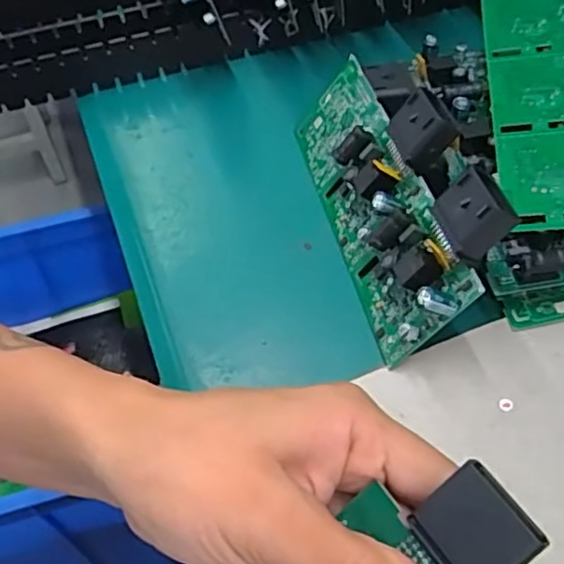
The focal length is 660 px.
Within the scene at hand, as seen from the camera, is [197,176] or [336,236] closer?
[336,236]

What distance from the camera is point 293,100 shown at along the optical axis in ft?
1.455

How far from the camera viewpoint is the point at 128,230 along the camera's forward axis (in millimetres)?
383

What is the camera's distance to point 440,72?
380 millimetres

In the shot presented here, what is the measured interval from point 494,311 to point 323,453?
5.66 inches

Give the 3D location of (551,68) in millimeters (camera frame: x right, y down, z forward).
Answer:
(146, -116, 352)

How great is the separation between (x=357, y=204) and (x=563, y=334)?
121mm

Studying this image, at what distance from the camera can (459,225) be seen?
273 mm

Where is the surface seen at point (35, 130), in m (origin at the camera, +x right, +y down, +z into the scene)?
(-0.531, -0.326, 1.425)

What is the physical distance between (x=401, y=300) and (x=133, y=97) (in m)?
0.259

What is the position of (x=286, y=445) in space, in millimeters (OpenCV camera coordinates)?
(1, 52, 209)

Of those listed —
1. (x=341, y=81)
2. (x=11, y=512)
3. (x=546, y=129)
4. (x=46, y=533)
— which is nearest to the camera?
(x=546, y=129)

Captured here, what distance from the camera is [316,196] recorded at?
0.378 meters

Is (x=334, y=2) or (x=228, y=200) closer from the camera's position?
(x=228, y=200)

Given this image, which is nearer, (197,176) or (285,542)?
(285,542)

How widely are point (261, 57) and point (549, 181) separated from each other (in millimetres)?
245

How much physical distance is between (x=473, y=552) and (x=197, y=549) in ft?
0.271

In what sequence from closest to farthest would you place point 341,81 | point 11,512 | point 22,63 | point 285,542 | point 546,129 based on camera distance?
point 285,542
point 546,129
point 341,81
point 22,63
point 11,512

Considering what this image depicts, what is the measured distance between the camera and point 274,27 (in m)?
0.461

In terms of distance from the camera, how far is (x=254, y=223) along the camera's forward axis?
1.226 feet

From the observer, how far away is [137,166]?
1.337 feet

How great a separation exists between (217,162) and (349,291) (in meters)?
0.132

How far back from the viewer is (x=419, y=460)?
0.698ft
